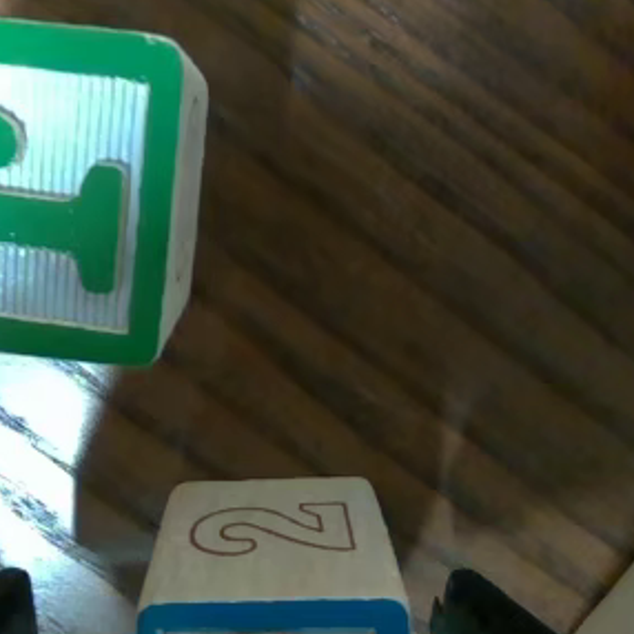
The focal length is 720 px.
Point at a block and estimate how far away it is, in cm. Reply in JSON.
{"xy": [275, 619], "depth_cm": 7.6}
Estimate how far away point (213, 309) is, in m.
0.10
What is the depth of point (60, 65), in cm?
6.3
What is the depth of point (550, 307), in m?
0.10
